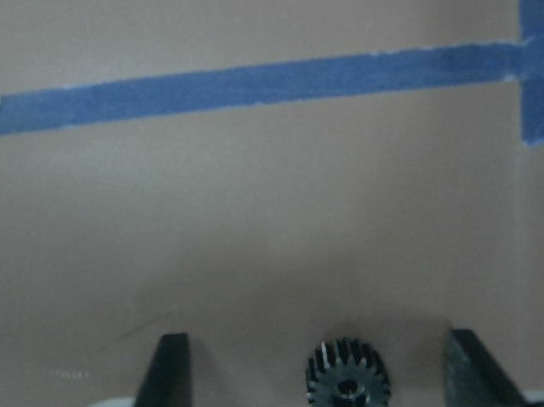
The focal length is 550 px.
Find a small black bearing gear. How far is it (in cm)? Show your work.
Pixel: (346, 375)
Endpoints: (307, 385), (388, 385)
Size in pixels = 388 - 307 = 81 px
Actual size: about 2.1 cm
Distance from the camera = focal length * actual size / size in pixels = 550 * 2.1 / 81 = 14.3 cm
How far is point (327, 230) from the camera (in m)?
0.14
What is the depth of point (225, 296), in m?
0.15
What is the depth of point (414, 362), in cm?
15.0
